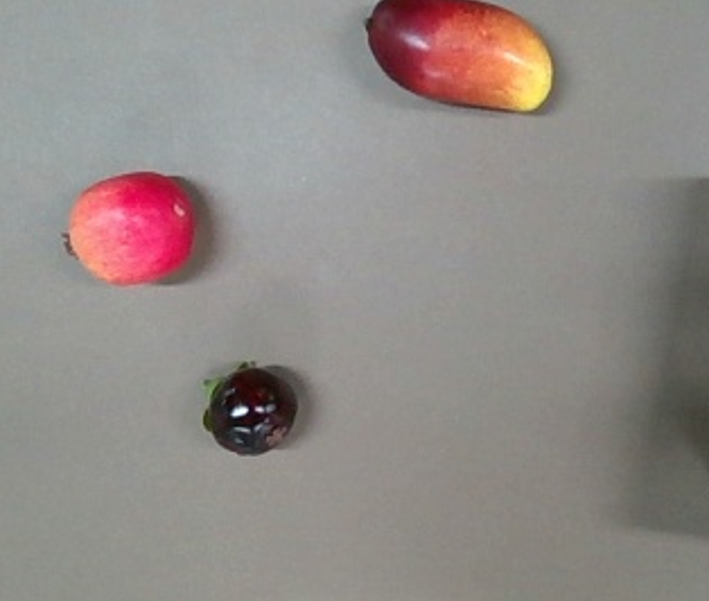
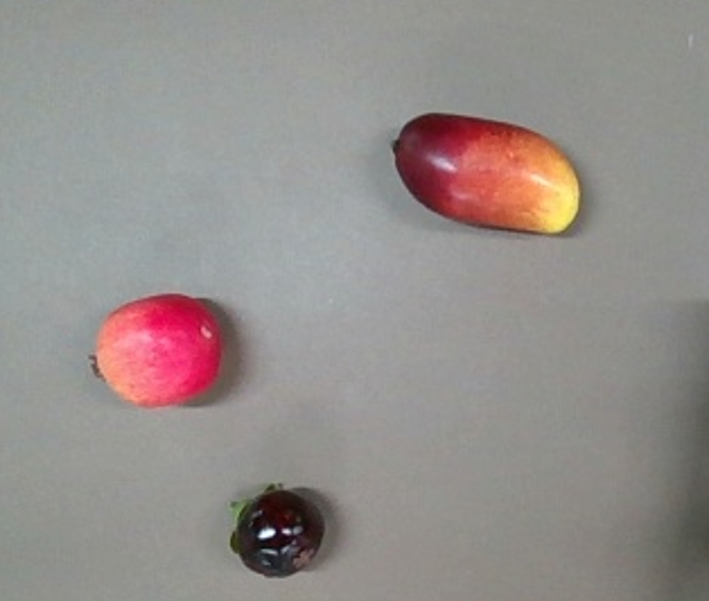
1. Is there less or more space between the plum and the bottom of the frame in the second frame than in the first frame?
less
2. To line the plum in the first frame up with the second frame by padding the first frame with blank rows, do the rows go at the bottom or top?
top
